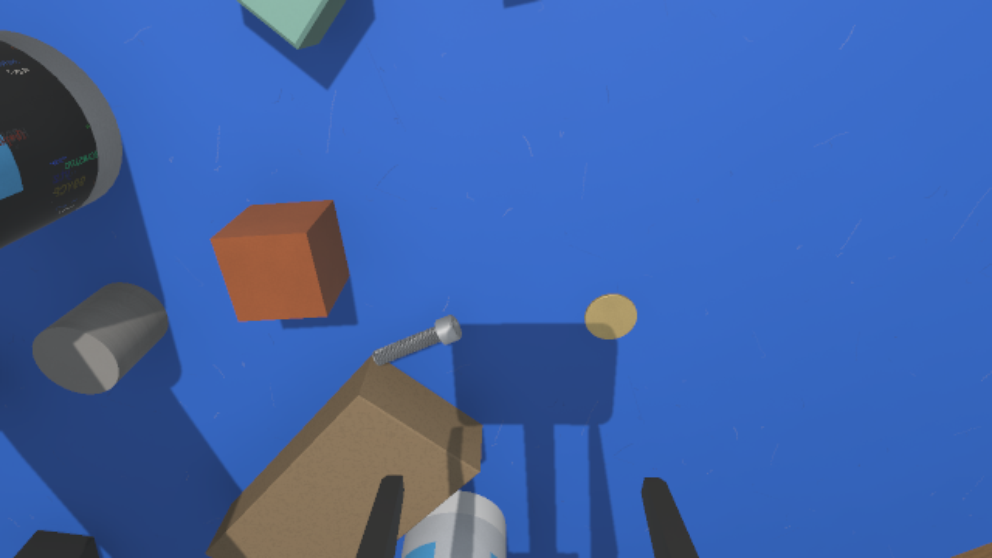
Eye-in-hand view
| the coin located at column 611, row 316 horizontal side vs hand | right |
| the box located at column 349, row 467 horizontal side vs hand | left |
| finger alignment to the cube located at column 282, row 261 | left: 0.087 m, up: 0.014 m |
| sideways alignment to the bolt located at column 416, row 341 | left: 0.045 m |
